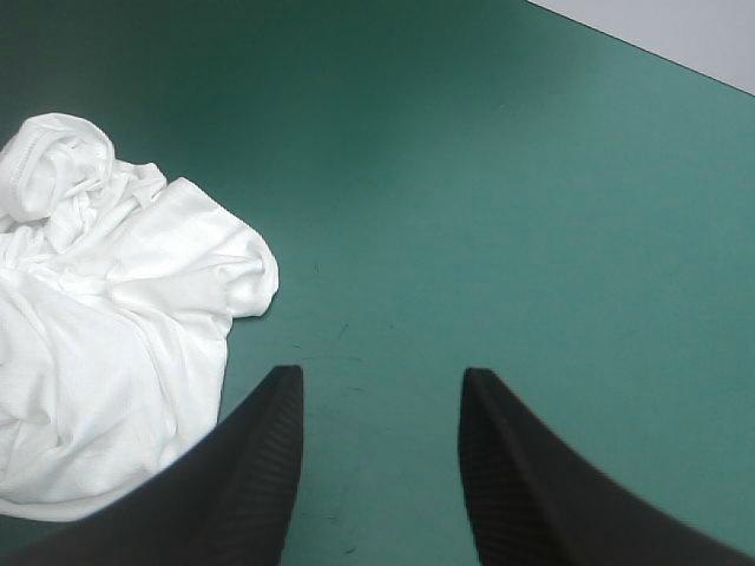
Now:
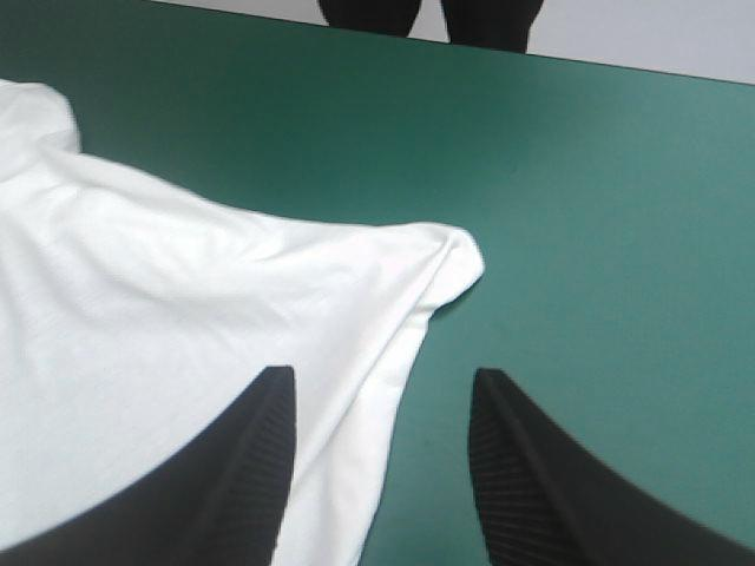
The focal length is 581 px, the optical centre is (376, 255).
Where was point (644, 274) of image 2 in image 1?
[595, 215]
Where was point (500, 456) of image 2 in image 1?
on the gripper
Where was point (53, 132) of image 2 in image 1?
out of view
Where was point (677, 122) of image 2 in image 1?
[639, 93]
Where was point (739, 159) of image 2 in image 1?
[682, 135]
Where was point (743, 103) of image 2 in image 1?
[692, 89]
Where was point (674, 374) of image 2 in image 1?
[607, 299]
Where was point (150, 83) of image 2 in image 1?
out of view
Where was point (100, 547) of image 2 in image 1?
on the gripper
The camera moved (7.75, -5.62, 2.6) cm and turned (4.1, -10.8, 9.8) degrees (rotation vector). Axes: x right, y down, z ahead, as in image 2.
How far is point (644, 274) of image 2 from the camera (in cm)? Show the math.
In image 1: (595, 215)
Lens distortion: small
Without the rotation = (595, 215) rotated by (-4.1, 10.8, -9.8) degrees = (722, 205)
Shift in x = 722 - 644 = 78 px
Pixels from centre = 722 - 376 = 346 px
Depth = (focal length * move right - pixels from centre * move ahead) / shift = (581 * 7.75 - 346 * 2.6) / 78 = (4502.75 - 899.6) / 78 = 3603.15 / 78 = 46.2 cm
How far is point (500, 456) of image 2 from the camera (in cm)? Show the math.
In image 1: it moves with the camera, so can't triangulate
Estimated depth ~ 9.7 cm
